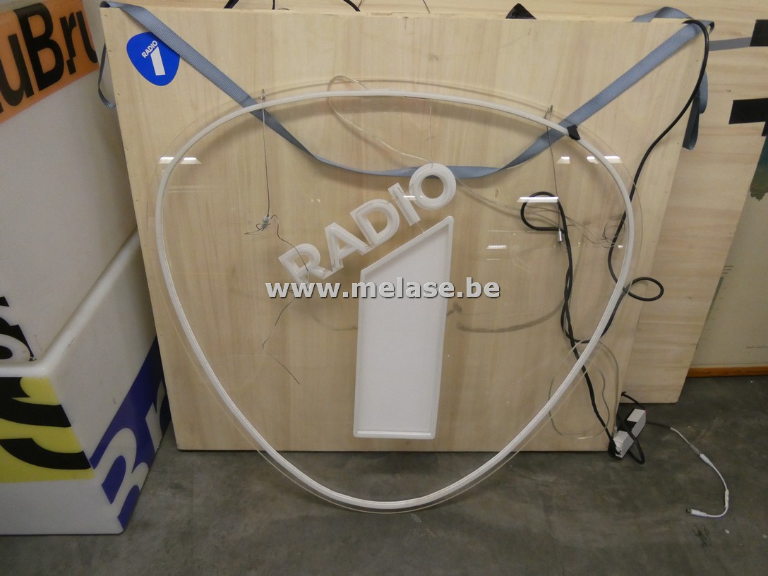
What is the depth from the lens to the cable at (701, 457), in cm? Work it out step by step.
Opposite edges: (648, 421), (723, 517)
Actual span across the view ≈ 31.5 cm
Apparent span = √((723 - 648)² + (517 - 421)²) = 122 px
Focal length ≈ 530 px
Distance = focal length × actual span / apparent span = 530 × 31.5 / 122 = 136.8 cm
